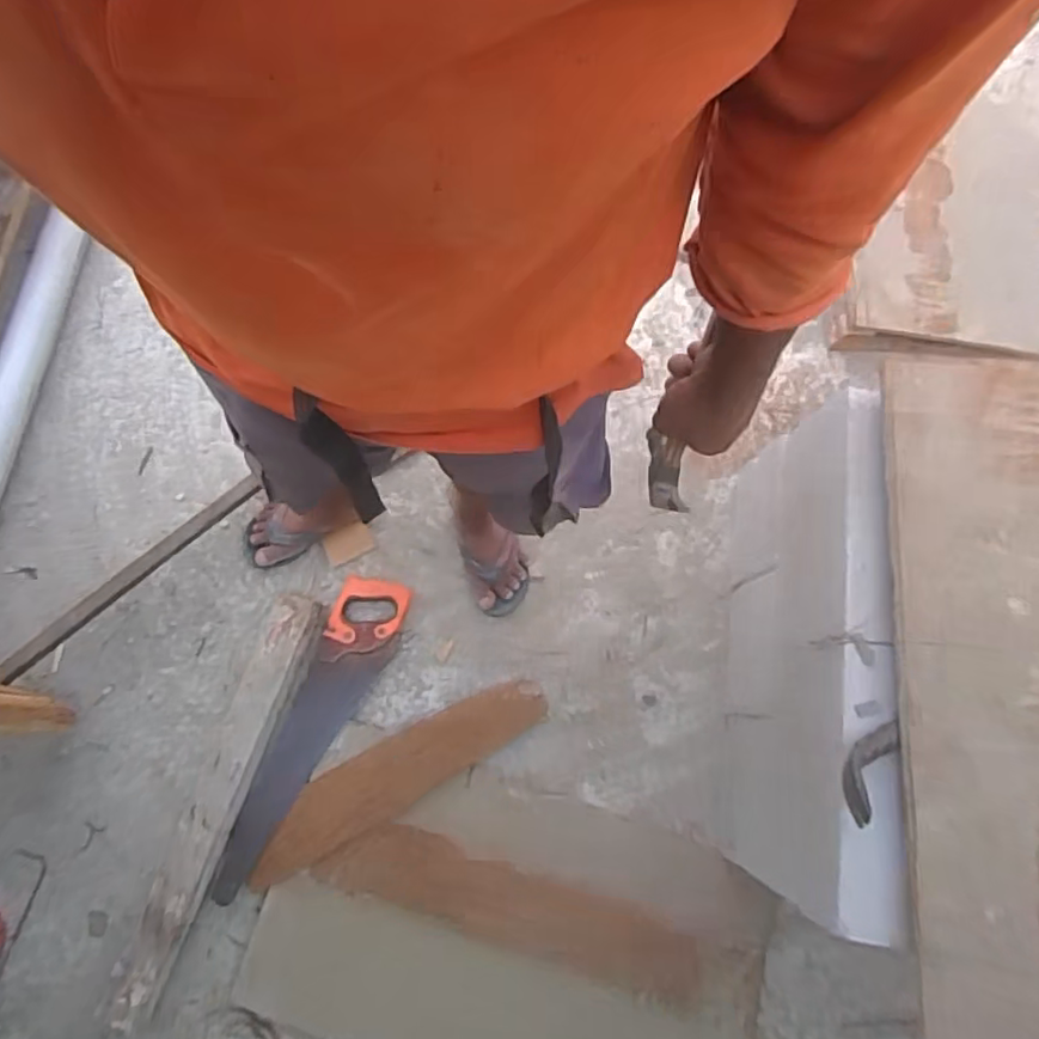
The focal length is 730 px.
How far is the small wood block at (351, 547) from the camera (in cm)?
120.0
